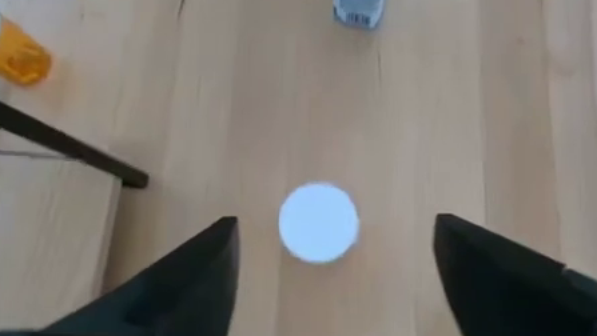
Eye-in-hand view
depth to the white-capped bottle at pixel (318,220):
242 millimetres
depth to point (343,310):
292 millimetres
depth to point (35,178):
289 millimetres
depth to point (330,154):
319 millimetres
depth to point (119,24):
363 millimetres
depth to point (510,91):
316 millimetres
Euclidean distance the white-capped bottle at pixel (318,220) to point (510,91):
184 millimetres
